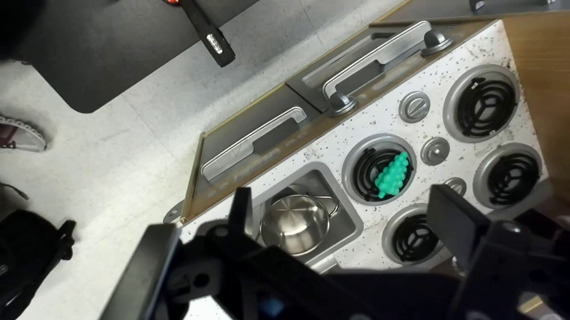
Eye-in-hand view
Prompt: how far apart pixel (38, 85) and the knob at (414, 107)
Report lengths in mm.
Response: 1020 millimeters.

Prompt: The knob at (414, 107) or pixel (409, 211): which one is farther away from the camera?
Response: Pixel (409, 211).

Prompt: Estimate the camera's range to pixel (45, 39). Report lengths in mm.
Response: 306 millimeters.

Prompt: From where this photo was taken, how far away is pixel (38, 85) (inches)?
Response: 37.2 inches.

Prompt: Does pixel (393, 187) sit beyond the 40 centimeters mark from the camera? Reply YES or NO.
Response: YES.

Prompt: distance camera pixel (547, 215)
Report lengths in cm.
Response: 63.8 centimeters.

